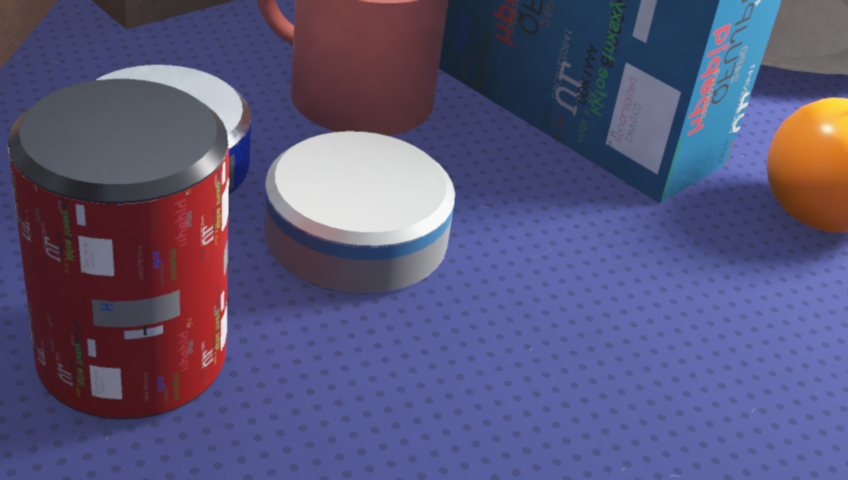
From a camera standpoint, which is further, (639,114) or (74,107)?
(639,114)

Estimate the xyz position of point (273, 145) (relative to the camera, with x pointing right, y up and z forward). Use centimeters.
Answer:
(-7.7, 4.8, 60.4)

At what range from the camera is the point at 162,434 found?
44.5cm

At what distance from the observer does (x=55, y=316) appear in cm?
41.8

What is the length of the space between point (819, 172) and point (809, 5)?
11.00 inches

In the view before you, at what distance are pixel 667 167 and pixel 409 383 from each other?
19.2cm

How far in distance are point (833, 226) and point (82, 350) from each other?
0.361 meters

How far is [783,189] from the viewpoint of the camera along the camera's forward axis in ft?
1.904

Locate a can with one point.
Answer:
[357,212]

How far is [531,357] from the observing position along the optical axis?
0.501m

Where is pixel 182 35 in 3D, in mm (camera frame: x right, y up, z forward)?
(-139, 118, 682)

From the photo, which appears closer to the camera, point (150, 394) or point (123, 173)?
point (123, 173)

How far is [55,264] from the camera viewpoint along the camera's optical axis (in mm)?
402

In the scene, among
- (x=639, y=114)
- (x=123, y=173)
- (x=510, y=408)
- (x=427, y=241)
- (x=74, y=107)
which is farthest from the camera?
(x=639, y=114)

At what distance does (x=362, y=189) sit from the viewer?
0.523 metres

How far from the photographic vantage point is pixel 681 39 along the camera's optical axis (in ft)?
1.817

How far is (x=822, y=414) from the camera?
1.620 feet

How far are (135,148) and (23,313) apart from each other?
12.8cm
